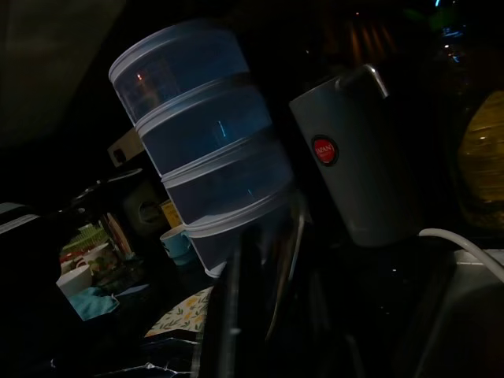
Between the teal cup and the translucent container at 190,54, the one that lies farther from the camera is the teal cup.
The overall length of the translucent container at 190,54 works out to 0.207 metres.
